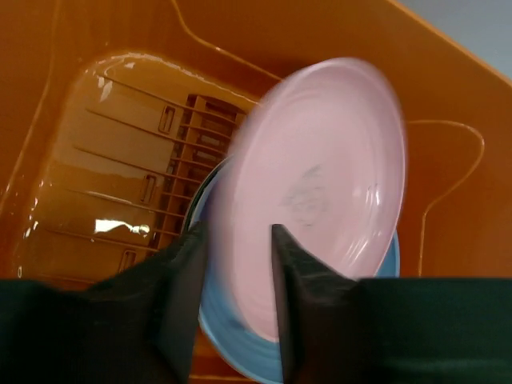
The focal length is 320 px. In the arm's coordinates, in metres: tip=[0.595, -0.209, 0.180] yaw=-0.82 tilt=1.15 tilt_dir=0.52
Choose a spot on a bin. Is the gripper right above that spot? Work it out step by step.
Bin: at (126, 95)
Spot straight below the gripper: (174, 243)
Error right in the image ≈ -0.049 m
Error up in the image ≈ 0.119 m
Image right, in the arm's axes = (cos(yaw), sin(yaw)) = (cos(-0.82), sin(-0.82)) = (0.682, -0.731)
Image up, in the arm's axes = (-sin(yaw), cos(yaw)) = (0.731, 0.682)
Move = error right × image right + error up × image up = -0.049 × (0.682, -0.731) + 0.119 × (0.731, 0.682) = (0.054, 0.117) m
Goal = tip + move = (0.595, -0.209) + (0.054, 0.117) = (0.649, -0.092) m
Distance to move = √(0.054² + 0.117²) = 0.129 m
Lined up (within 0.02 m)? 0.129 ≥ 0.02, so no
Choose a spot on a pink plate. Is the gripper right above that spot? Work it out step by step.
Pink plate: at (317, 163)
Spot straight below the gripper: (174, 243)
Error right in the image ≈ 0.079 m
Error up in the image ≈ 0.055 m
Image right, in the arm's axes = (cos(yaw), sin(yaw)) = (cos(-0.82), sin(-0.82)) = (0.682, -0.731)
Image up, in the arm's axes = (-sin(yaw), cos(yaw)) = (0.731, 0.682)
Move = error right × image right + error up × image up = 0.079 × (0.682, -0.731) + 0.055 × (0.731, 0.682) = (0.094, -0.020) m
Goal = tip + move = (0.595, -0.209) + (0.094, -0.020) = (0.689, -0.229) m
Distance to move = √(0.094² + (-0.020)²) = 0.096 m
Lined up (within 0.02 m)? 0.096 ≥ 0.02, so no
